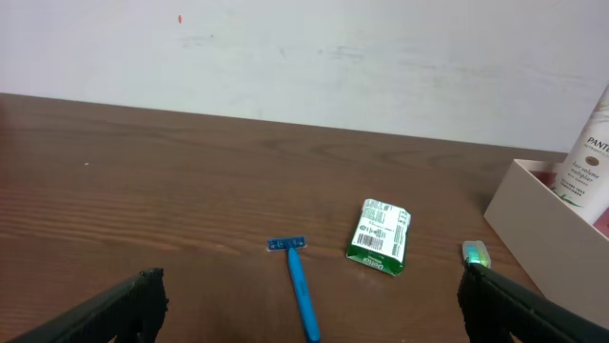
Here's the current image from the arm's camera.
gripper approach distance the white bottle:
19.7 cm.
the white bottle offset from gripper (L/R):
27.3 cm to the right.
